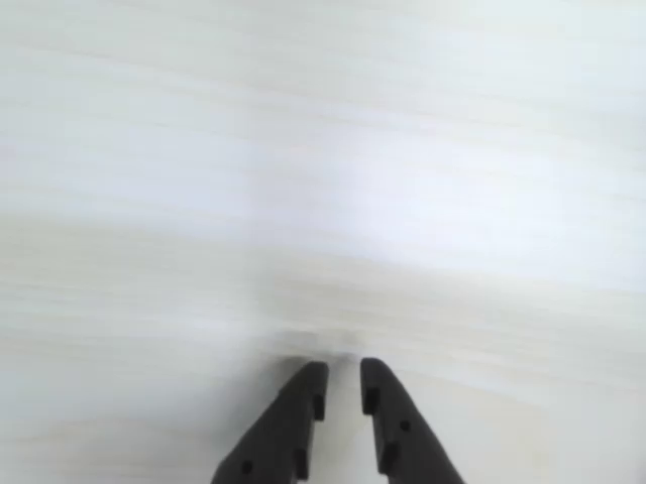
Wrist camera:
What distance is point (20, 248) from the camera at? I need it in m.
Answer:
Somewhere near 0.124 m.
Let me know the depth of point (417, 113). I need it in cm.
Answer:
That's 12.7 cm.
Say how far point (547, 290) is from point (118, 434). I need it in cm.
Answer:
The distance is about 16.7 cm.
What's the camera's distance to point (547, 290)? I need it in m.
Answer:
I'd estimate 0.132 m.
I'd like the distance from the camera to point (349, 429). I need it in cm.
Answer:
Maybe 13.1 cm.
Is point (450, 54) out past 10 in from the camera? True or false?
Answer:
false
